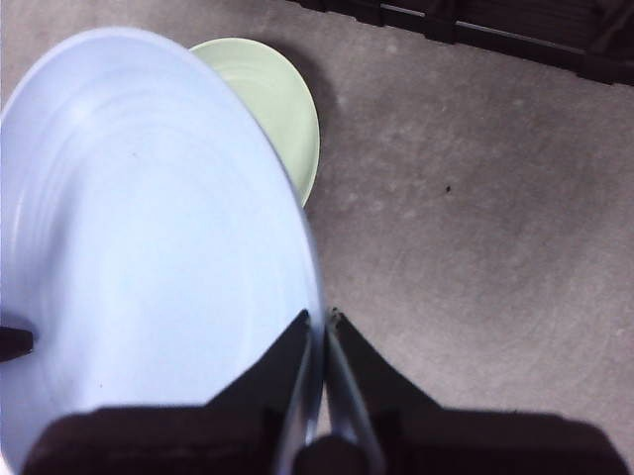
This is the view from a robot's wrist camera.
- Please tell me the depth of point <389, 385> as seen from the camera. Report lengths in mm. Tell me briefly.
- Seen from the camera, point <389, 385> lies at a depth of 88 mm.
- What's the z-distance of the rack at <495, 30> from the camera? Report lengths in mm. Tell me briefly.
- From the viewpoint of this photo, the rack at <495, 30> is 314 mm away.
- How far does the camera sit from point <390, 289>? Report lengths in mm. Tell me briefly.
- The distance from the camera to point <390, 289> is 352 mm.
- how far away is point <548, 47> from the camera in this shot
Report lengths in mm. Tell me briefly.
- Measured from the camera, point <548, 47> is 303 mm away.
